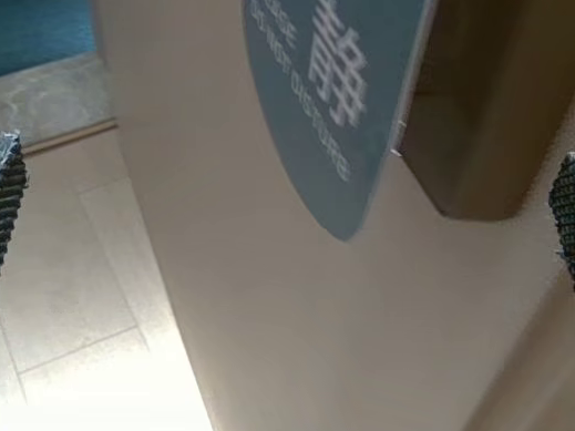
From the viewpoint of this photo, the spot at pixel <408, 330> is 295 millimetres away.
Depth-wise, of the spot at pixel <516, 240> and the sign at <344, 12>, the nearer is the sign at <344, 12>.
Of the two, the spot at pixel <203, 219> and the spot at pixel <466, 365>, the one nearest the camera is the spot at pixel <466, 365>.
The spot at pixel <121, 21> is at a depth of 918 millimetres.
